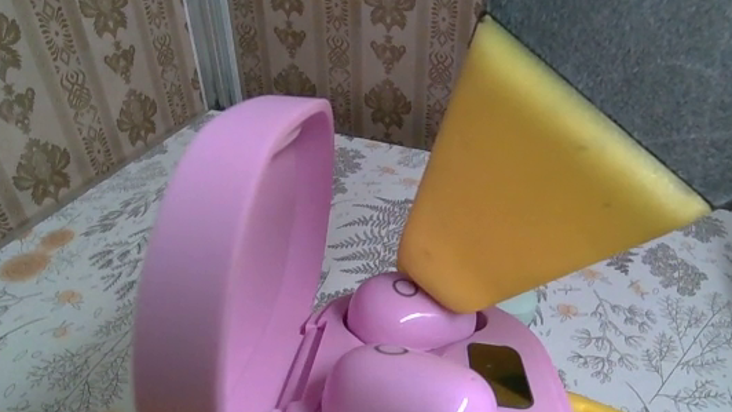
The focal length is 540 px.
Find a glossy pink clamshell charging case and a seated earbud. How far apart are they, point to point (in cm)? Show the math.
Glossy pink clamshell charging case: at (233, 295), depth ~ 4.5 cm
Seated earbud: at (391, 312), depth ~ 8.1 cm
Offset in the image plane ~ 1.4 cm
Depth offset = 8.1 - 4.5 = 3.6 cm
Total distance = sqrt(offset in the image plane**2 + depth offset**2) = sqrt(1.4**2 + 3.6**2) = 3.9 cm
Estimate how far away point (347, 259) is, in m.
0.501
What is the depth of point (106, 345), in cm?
40.9
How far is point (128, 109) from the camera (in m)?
0.655
